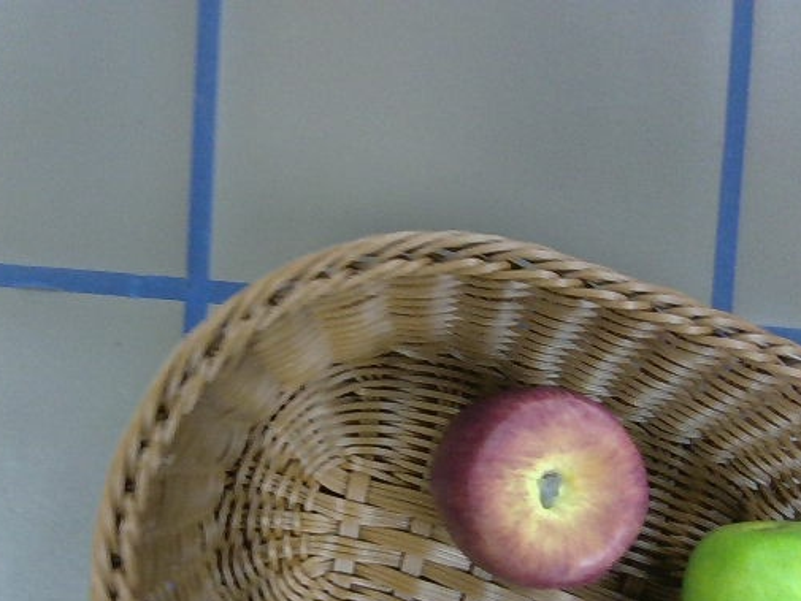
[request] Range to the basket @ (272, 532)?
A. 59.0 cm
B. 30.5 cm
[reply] B.
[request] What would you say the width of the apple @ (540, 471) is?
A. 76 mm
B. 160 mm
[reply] A.
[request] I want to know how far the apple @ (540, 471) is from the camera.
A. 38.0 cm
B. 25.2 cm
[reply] B.
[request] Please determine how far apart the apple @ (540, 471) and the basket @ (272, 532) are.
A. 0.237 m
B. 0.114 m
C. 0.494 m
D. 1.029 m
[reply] B.
